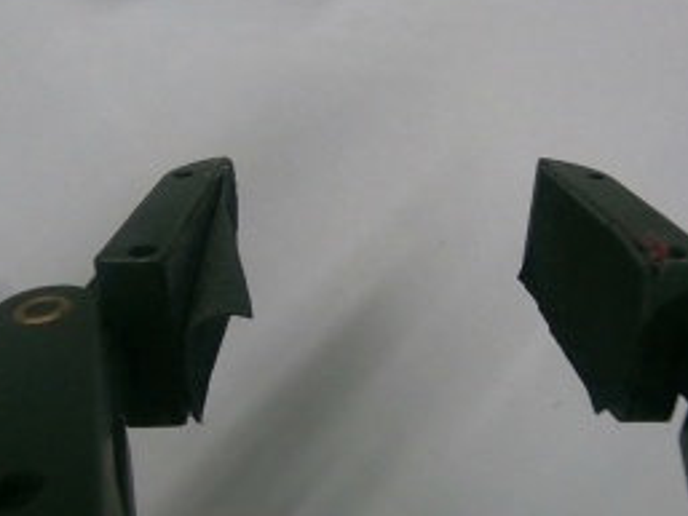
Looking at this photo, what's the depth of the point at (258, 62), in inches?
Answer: approx. 6.6 in
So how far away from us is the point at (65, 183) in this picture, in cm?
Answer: approx. 15.0 cm
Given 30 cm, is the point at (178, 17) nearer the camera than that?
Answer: yes
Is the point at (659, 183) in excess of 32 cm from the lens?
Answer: no
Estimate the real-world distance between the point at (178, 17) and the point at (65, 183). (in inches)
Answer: approx. 2.3 in
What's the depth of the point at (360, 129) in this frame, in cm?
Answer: approx. 16.4 cm
